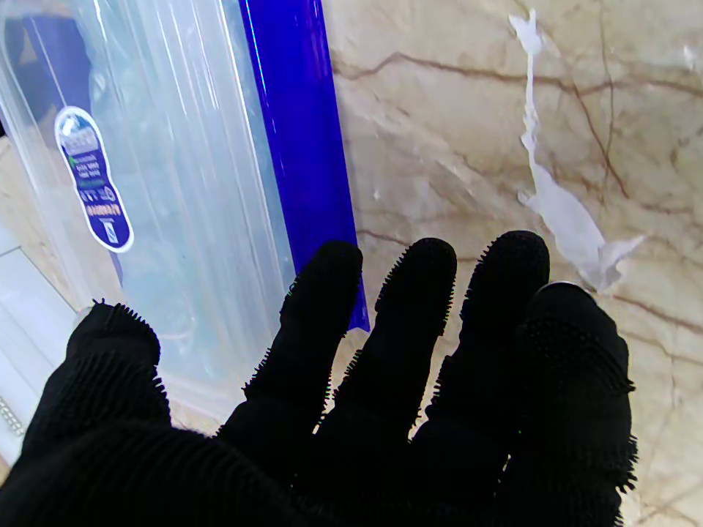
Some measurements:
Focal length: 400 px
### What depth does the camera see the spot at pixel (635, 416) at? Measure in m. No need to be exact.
0.15

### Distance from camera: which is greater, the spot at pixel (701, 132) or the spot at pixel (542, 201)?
spot at pixel (542, 201)

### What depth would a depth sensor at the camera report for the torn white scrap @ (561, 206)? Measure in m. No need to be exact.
0.14

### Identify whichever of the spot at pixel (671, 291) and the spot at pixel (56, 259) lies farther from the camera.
spot at pixel (56, 259)

